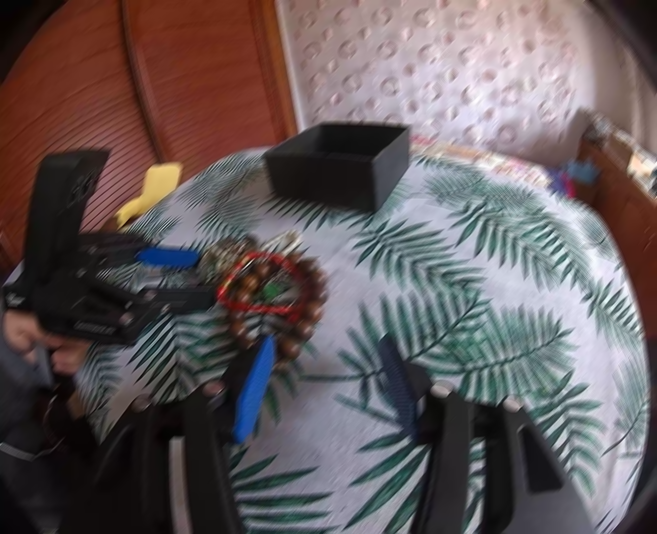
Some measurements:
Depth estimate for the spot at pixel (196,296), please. 158 mm.
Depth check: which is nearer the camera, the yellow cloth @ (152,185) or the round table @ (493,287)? The round table.
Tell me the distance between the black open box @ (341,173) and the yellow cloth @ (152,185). 590 mm.
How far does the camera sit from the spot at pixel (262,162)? 389 mm.
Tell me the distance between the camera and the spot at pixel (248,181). 336 mm.
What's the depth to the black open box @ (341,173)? 212 mm.
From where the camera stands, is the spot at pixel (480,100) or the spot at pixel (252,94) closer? The spot at pixel (252,94).
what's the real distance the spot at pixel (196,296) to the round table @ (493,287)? 208 mm.
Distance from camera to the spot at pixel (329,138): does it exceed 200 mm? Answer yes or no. Yes.
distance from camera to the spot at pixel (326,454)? 102 mm.
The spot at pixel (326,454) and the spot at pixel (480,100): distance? 2120 mm.
